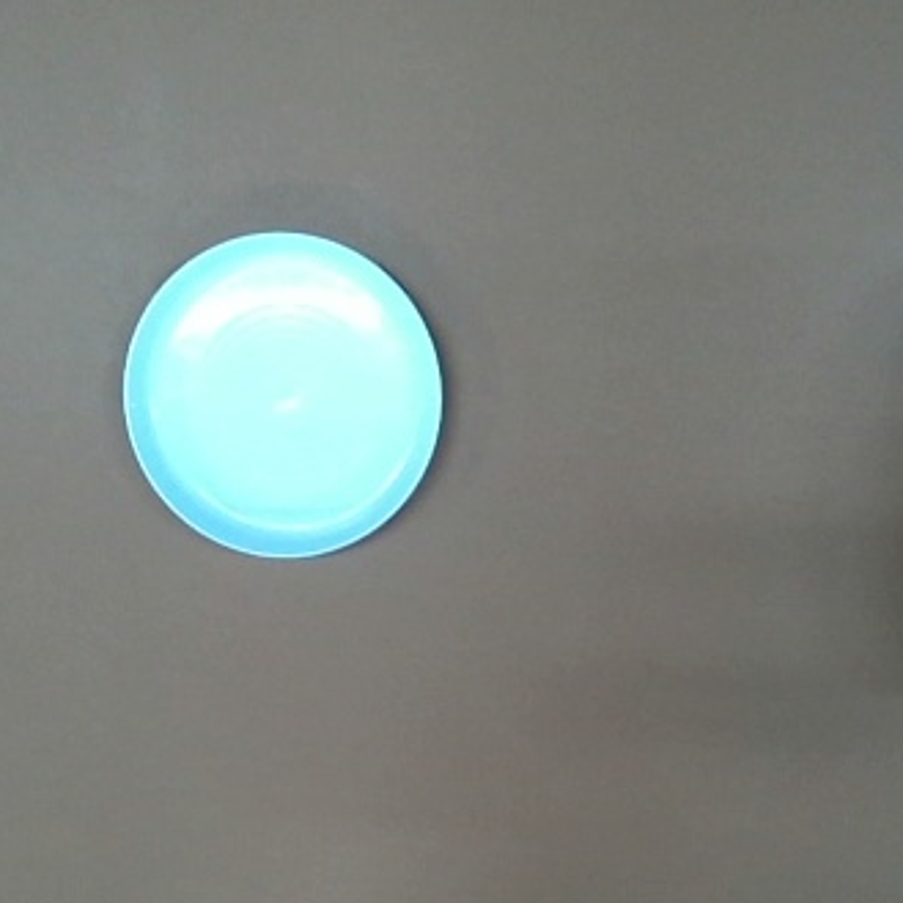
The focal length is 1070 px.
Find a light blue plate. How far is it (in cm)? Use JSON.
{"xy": [281, 363], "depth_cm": 61.7}
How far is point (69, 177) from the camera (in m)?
0.612
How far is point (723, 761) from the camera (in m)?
0.652
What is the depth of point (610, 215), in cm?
59.8
